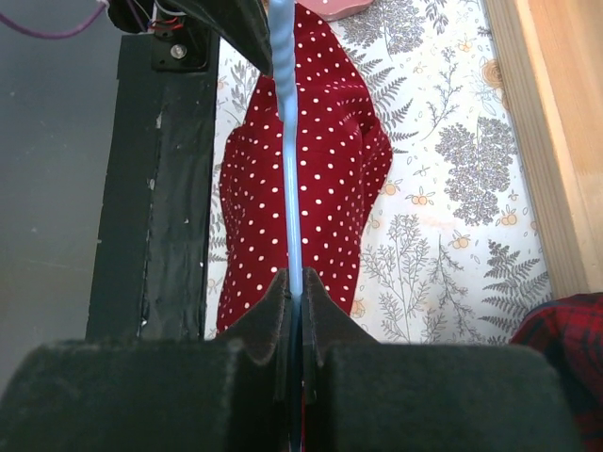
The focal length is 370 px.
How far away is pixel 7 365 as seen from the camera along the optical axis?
372 millimetres

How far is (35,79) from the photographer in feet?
1.49

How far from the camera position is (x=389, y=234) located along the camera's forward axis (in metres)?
0.39

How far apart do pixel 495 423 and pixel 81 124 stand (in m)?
0.51

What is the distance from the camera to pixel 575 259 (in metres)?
0.34

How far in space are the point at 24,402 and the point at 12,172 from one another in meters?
0.51

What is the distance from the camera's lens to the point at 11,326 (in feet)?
1.25

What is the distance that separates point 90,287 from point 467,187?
0.42 m

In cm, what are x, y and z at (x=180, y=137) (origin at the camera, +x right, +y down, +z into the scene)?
(-14.1, -10.7, 42.8)

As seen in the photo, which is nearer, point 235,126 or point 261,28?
point 261,28

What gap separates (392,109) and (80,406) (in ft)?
1.45

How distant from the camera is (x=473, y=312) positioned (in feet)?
1.22

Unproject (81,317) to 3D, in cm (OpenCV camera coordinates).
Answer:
(-23.0, 9.1, 38.2)

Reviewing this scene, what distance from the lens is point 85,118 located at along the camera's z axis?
43.8 cm

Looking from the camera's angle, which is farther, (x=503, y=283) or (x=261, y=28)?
(x=503, y=283)

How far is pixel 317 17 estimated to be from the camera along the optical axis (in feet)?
0.92

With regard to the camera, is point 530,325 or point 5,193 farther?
point 5,193

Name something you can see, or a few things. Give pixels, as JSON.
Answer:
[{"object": "thin blue hanger", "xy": [287, 141]}]
